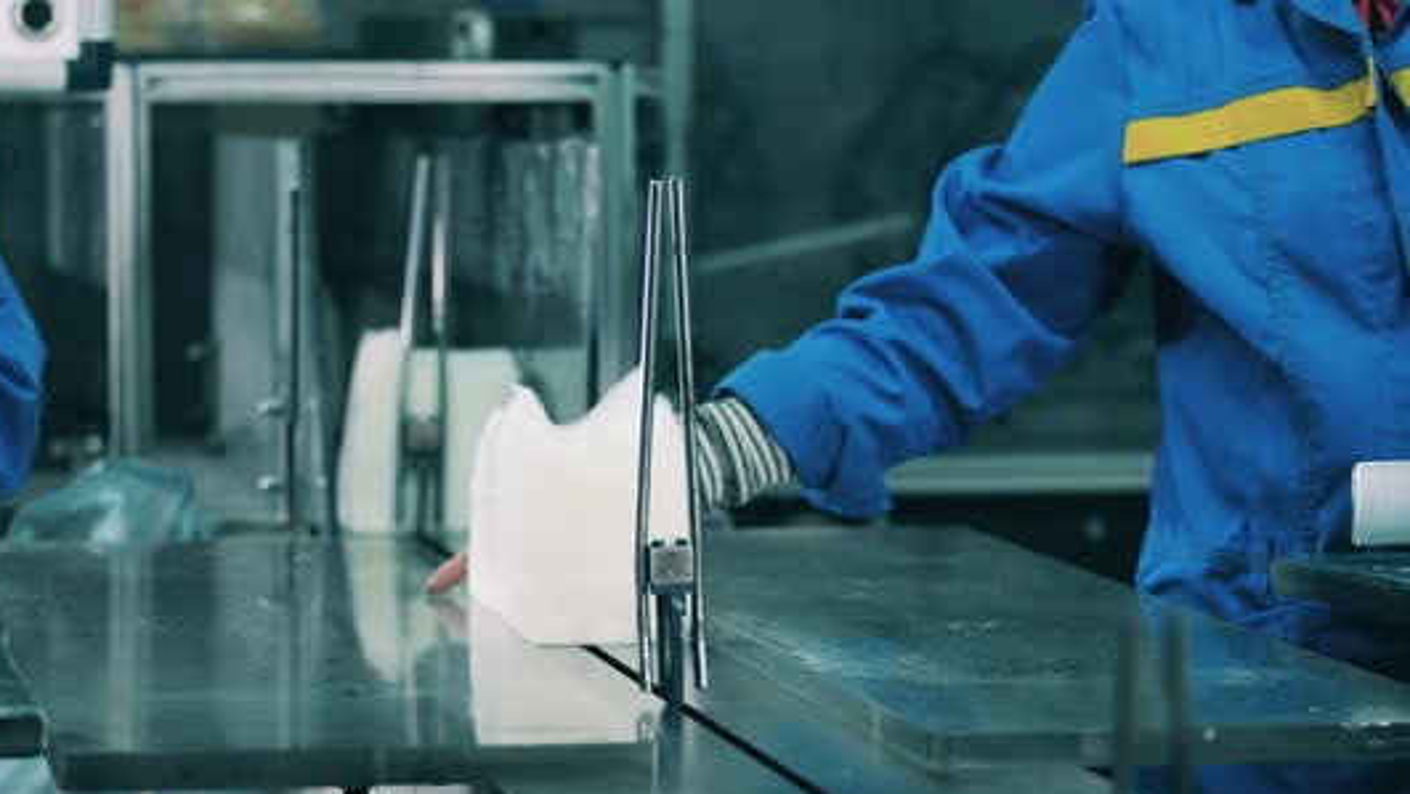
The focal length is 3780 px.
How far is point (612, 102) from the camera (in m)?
3.847
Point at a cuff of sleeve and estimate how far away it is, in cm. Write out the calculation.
Location: (808, 434)
Endpoints: (750, 362), (874, 516)
Span in the image = sqrt((874 - 750)^2 + (516 - 362)^2) = 198 px
Physical span: about 13.1 cm
Depth = focal length * physical span / span in the image = 3780 * 13.1 / 198 = 250.1 cm
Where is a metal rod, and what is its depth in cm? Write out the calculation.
Location: (643, 431)
Endpoints: (643, 686), (654, 181)
Span in the image = sqrt((654 - 643)^2 + (686 - 181)^2) = 505 px
Physical span: about 28.4 cm
Depth = focal length * physical span / span in the image = 3780 * 28.4 / 505 = 212.6 cm
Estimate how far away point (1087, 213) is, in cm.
252.4
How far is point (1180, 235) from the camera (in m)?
2.449
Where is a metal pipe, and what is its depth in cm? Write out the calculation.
Location: (686, 423)
Endpoints: (675, 179), (702, 683)
Span in the image = sqrt((702 - 675)^2 + (683 - 179)^2) = 505 px
Physical span: about 28.2 cm
Depth = focal length * physical span / span in the image = 3780 * 28.2 / 505 = 211.1 cm
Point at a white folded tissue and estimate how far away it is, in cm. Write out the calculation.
Location: (569, 516)
Endpoints: (529, 638), (633, 373)
Span in the image = sqrt((633 - 529)^2 + (638 - 373)^2) = 285 px
Physical span: about 17.1 cm
Depth = focal length * physical span / span in the image = 3780 * 17.1 / 285 = 226.8 cm
